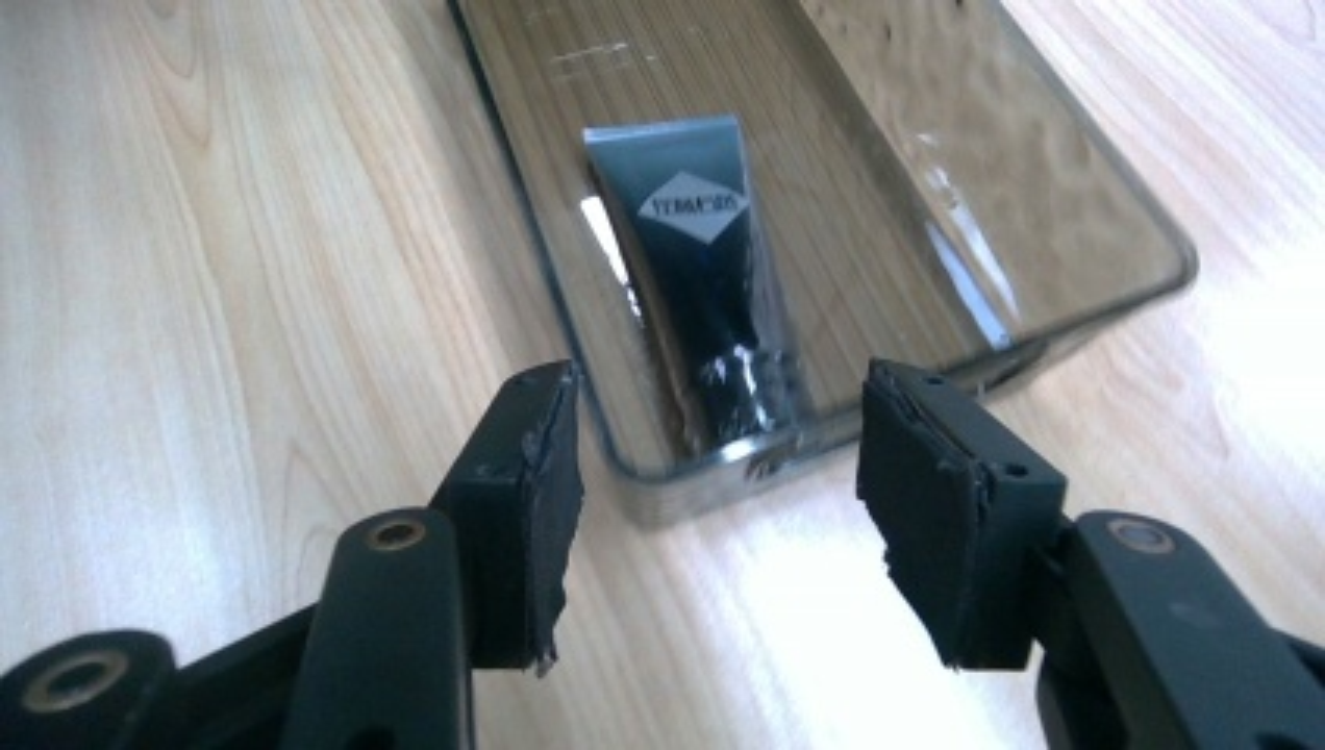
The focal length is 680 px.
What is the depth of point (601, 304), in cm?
24.7
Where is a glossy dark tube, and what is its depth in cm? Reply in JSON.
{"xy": [670, 164], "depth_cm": 24.6}
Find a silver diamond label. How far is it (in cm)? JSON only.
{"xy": [692, 204], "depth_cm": 23.3}
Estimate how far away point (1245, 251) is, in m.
0.257
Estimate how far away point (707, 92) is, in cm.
28.3
